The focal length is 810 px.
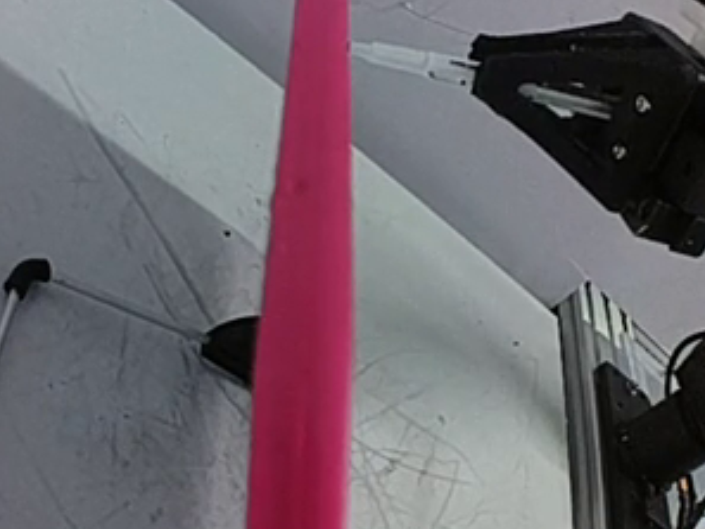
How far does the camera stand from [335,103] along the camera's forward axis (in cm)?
7.3

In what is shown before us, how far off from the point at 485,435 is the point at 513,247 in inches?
9.25

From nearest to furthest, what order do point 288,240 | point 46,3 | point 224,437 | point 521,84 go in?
point 288,240 < point 521,84 < point 224,437 < point 46,3

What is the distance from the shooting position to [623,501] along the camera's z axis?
0.56 meters

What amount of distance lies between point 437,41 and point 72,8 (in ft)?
0.95

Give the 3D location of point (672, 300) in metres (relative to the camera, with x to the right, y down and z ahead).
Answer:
(0.316, 0.038, 0.756)

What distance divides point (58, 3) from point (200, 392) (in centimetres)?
29.1

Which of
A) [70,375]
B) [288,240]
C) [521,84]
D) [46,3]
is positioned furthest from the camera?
[46,3]

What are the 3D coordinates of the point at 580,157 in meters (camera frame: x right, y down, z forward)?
(0.090, -0.041, 0.309)

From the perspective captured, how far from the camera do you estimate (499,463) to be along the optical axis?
0.52m

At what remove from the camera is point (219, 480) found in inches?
14.12

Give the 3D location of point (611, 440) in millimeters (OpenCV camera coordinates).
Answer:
(202, 138, 602)

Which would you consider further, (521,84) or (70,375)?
(70,375)

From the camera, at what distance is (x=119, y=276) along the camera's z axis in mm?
394

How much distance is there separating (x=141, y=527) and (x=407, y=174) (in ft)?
1.44

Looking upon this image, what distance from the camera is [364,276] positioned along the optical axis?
21.70 inches

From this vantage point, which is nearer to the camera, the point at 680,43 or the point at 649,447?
the point at 680,43

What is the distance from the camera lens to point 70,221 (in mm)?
392

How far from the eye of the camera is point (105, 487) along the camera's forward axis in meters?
0.32

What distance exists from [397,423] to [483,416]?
0.09 m

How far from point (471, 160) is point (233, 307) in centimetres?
31.7

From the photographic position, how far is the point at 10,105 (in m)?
0.41

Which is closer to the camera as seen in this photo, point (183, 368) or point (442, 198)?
point (183, 368)
